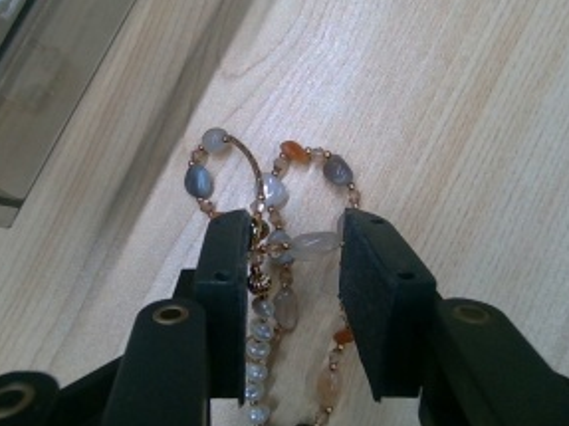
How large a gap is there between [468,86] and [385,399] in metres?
0.093

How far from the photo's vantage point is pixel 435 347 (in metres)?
0.071

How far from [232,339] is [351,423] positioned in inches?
2.55

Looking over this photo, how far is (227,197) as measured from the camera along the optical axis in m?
0.132

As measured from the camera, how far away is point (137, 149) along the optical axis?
0.136m

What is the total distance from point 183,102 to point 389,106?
0.064m

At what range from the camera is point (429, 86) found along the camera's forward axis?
0.132m

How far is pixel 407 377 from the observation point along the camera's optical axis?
7.7 cm

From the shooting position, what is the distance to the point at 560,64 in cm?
13.0

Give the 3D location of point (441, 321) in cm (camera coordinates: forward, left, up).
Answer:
(7.0, -2.5, -1.7)

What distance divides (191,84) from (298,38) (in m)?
0.037

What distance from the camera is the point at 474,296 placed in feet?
0.402

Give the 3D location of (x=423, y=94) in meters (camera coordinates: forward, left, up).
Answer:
(0.132, -0.041, 0.035)

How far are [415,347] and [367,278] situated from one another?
1.5 cm

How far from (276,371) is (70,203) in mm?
84

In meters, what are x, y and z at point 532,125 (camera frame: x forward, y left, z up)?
(0.128, -0.070, 0.025)

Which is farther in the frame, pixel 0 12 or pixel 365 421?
pixel 0 12

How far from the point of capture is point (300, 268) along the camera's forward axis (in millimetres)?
125

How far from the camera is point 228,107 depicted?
0.446 feet
